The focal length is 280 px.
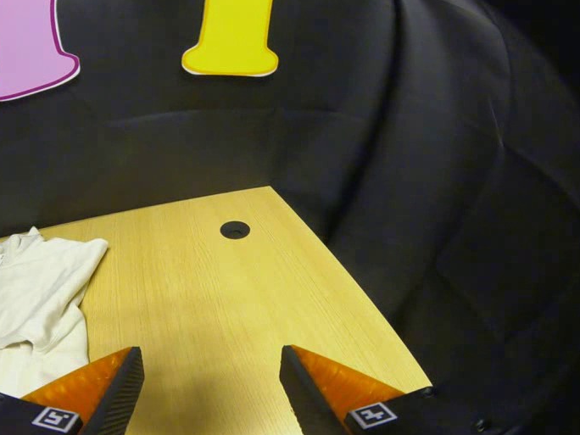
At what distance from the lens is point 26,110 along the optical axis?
23.0 centimetres

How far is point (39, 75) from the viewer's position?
207 millimetres

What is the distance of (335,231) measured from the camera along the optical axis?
77.5cm

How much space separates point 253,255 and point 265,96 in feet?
1.09

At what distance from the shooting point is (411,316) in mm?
734

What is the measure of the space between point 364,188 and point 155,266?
0.53 meters

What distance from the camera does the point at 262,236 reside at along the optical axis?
507 mm

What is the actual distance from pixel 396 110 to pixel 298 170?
29.5 cm

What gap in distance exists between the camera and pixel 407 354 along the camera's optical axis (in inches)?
12.85

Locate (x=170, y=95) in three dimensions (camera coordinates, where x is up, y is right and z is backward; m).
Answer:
(0.229, -0.174, -0.369)

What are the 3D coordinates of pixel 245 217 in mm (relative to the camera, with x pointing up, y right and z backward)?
(0, -90, -548)

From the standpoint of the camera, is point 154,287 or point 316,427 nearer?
point 316,427

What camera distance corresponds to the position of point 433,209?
0.61 meters

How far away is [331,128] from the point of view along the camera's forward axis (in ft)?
1.97

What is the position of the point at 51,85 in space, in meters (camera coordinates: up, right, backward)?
(0.232, -0.310, -0.232)

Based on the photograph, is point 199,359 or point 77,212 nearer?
point 199,359

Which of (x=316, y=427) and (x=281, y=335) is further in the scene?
(x=281, y=335)

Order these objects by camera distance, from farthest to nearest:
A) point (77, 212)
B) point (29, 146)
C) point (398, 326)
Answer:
point (398, 326), point (77, 212), point (29, 146)

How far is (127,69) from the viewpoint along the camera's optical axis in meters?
0.29

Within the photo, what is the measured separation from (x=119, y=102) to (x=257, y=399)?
0.50 meters

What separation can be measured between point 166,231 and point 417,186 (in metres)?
0.57

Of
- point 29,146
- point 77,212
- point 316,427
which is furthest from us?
point 77,212

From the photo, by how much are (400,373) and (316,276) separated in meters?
0.22
